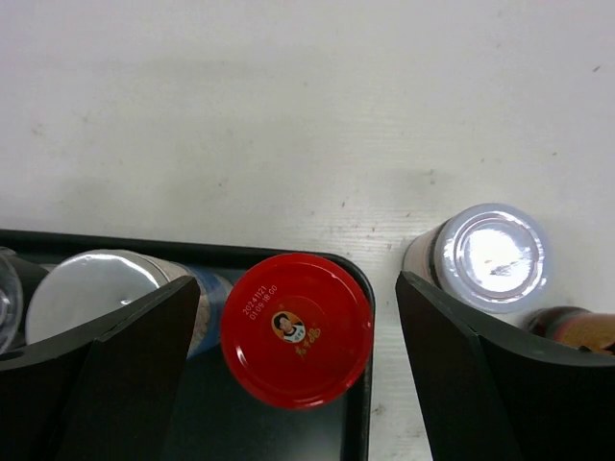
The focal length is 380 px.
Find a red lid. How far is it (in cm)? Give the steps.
Position in the image: (296, 329)
Endpoints: (296, 254), (296, 408)
Span in the image = 408 - 254 = 154 px
Physical span ~ 6.5 cm
Depth = focal length * physical span / span in the image = 380 * 6.5 / 154 = 16.0 cm
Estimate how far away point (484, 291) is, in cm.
20.2
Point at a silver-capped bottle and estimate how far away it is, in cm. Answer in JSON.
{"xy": [490, 257], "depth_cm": 20.5}
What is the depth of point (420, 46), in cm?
33.2
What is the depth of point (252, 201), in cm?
31.0
